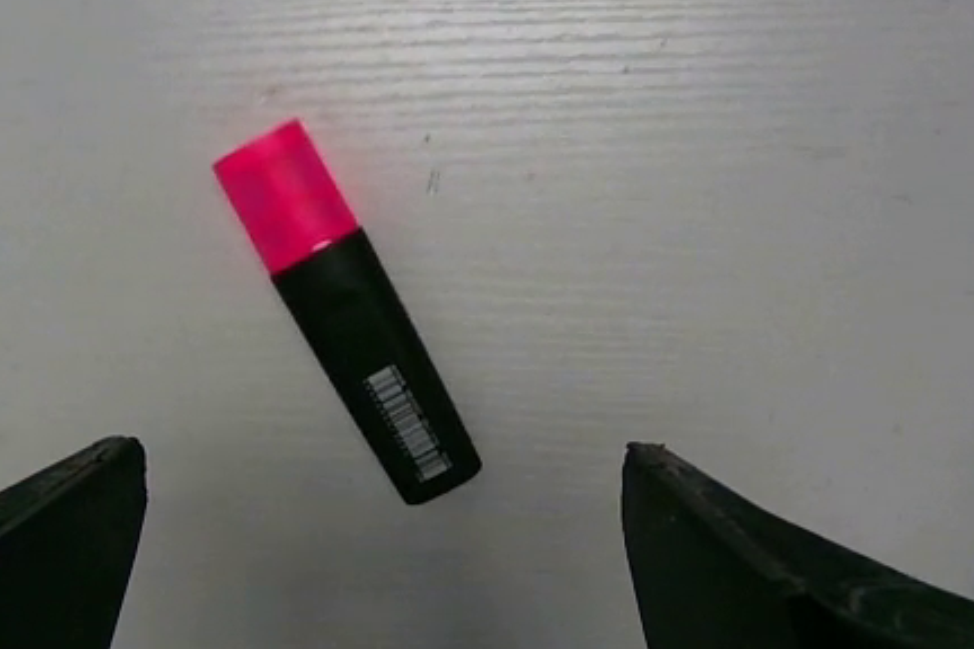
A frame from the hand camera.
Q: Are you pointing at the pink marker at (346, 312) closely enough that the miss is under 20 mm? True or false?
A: False
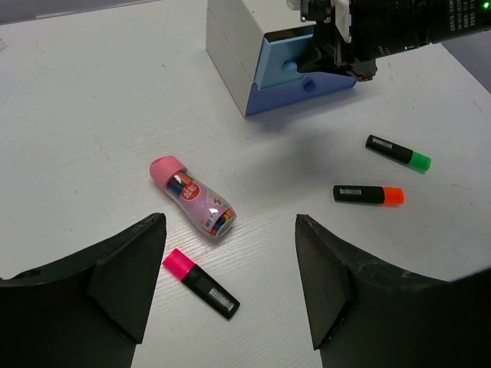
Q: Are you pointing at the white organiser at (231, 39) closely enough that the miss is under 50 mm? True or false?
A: False
